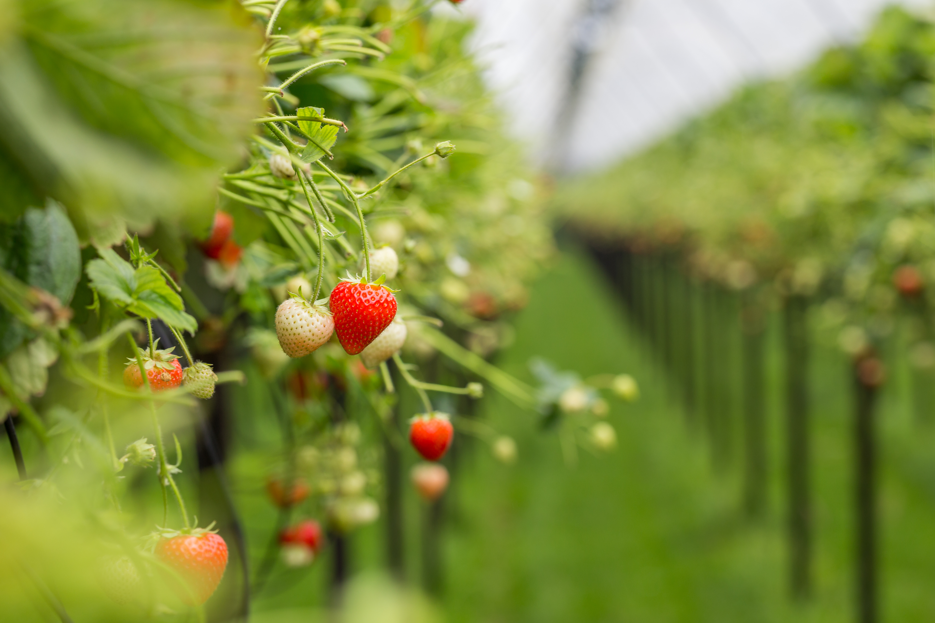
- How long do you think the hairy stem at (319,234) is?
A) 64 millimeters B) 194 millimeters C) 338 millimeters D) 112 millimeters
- A
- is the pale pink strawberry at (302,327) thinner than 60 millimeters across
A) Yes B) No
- A
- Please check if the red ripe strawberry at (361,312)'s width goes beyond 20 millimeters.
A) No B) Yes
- B
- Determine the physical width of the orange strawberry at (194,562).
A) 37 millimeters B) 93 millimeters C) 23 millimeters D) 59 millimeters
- A
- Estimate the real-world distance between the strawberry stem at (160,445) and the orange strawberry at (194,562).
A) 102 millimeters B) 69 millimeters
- B
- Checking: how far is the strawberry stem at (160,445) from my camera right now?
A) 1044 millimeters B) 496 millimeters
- B
